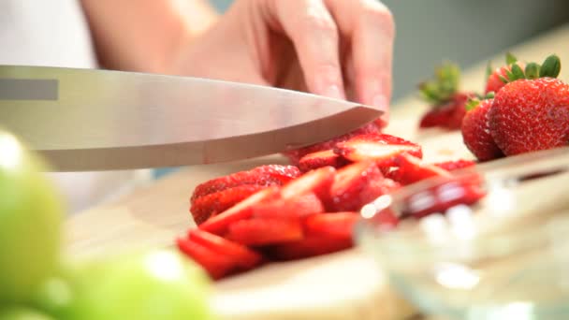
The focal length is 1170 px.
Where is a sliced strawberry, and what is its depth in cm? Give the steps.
Position in the image: (249, 179)
Edges: (194, 190), (299, 170)
Span in pixels = √((299 - 194)² + (190 - 170)²) = 107 px
Actual span ≈ 4.1 cm
Depth = focal length · actual span / span in pixels = 1170 · 4.1 / 107 = 44.8 cm
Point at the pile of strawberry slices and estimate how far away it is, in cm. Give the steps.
Position in the image: (303, 202)
Edges: (180, 244), (472, 163)
Span in pixels = √((472 - 180)² + (244 - 163)²) = 303 px
Actual span ≈ 10.5 cm
Depth = focal length · actual span / span in pixels = 1170 · 10.5 / 303 = 40.5 cm
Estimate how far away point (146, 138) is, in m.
0.493
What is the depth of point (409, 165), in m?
0.425
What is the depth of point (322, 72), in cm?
55.2
